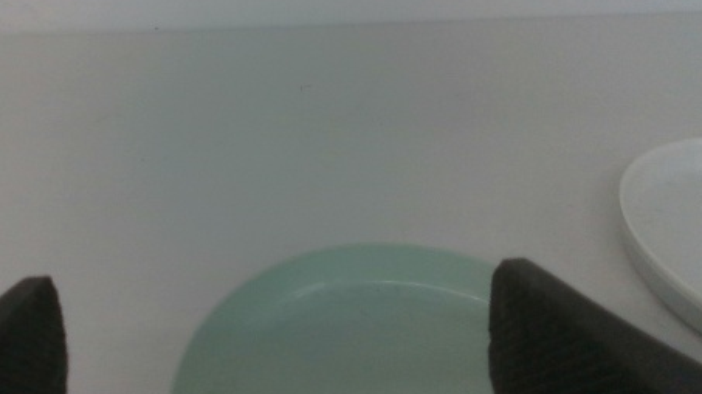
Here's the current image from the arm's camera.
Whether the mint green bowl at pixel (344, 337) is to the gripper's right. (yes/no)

yes

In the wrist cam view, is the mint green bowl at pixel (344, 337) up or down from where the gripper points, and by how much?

Should be 12.1 cm down.

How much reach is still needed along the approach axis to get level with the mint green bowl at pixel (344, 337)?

Around 15.8 cm to go.

